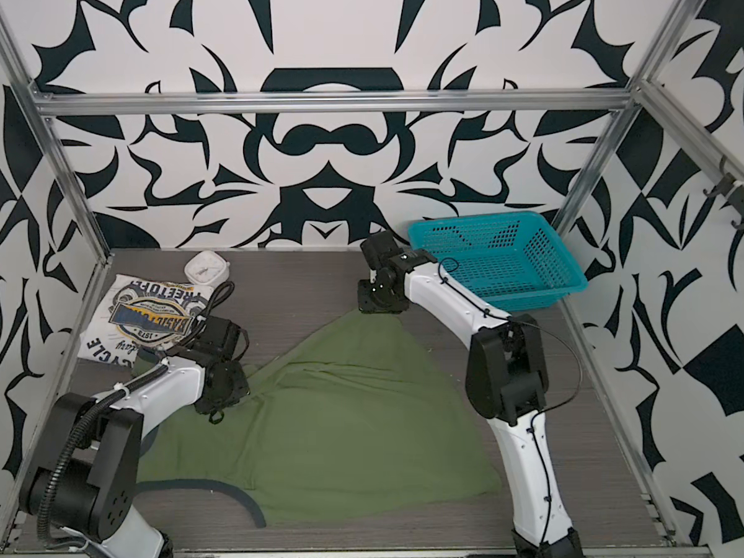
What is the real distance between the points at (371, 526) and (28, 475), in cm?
56.1
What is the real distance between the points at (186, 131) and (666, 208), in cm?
96.4
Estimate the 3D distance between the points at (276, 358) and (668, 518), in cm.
79.5
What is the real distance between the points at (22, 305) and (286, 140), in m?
0.649
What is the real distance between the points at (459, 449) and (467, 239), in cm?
54.5
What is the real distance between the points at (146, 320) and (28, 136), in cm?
45.5
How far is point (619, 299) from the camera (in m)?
1.003
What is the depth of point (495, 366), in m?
0.609
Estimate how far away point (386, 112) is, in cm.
100.4
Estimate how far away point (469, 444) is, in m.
0.898
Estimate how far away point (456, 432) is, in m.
0.918
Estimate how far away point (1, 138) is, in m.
0.893
